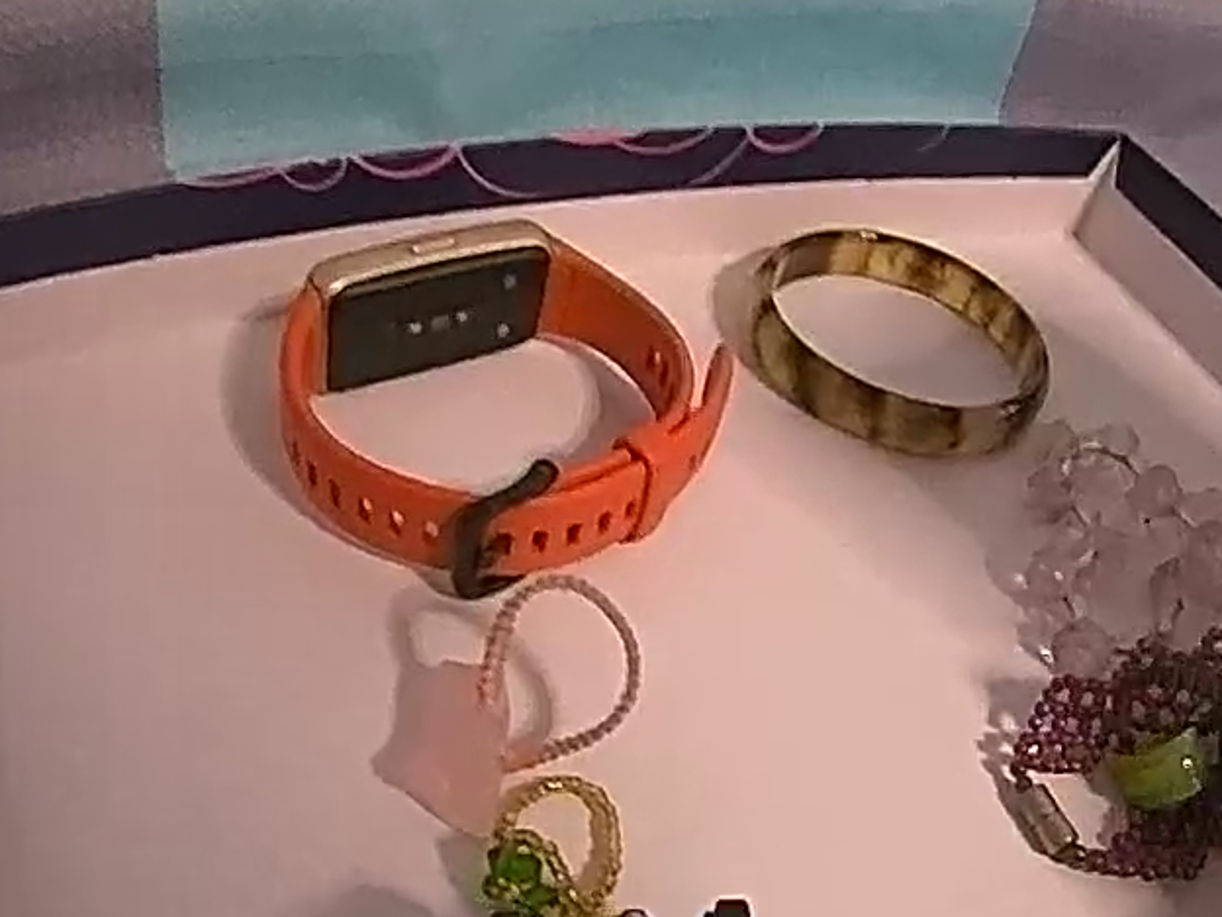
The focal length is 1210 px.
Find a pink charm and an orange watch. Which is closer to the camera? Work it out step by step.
Pink charm: at (443, 757), depth ≈ 15.4 cm
Orange watch: at (378, 314), depth ≈ 18.8 cm
Compare the depths: 15.4 < 18.8
Answer: pink charm
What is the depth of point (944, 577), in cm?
19.2
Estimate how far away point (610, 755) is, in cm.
16.1
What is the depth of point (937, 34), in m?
0.314
